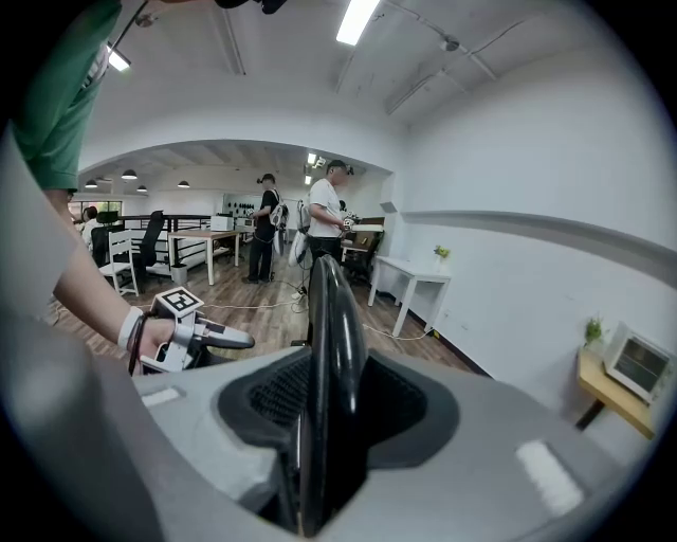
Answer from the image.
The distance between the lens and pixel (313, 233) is 5 ft.
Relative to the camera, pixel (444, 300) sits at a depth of 6 ft.
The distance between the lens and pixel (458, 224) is 5 ft.
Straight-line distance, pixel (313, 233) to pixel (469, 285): 6 ft.
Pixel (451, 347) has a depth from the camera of 5 ft.
